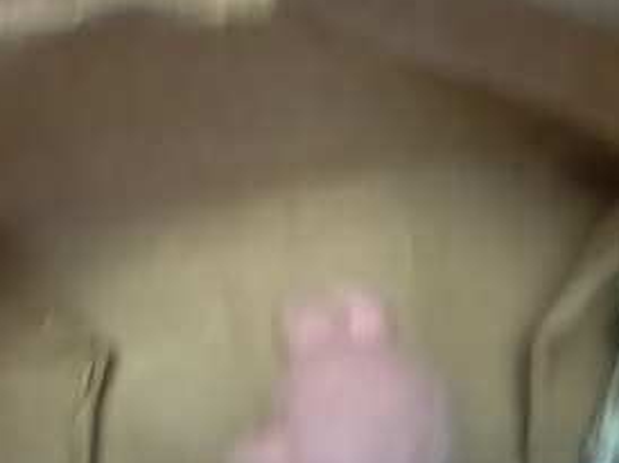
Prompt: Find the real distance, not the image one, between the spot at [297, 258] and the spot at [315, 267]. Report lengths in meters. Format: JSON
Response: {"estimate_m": 0.005}

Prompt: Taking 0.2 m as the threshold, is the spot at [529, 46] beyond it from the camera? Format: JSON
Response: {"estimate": false}

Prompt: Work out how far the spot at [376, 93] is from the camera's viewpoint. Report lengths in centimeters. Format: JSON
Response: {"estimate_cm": 17.7}

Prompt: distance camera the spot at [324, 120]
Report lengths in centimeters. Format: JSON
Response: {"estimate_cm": 18.0}

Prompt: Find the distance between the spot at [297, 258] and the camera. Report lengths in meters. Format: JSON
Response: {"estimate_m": 0.184}

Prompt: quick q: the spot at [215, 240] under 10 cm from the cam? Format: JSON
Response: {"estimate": false}

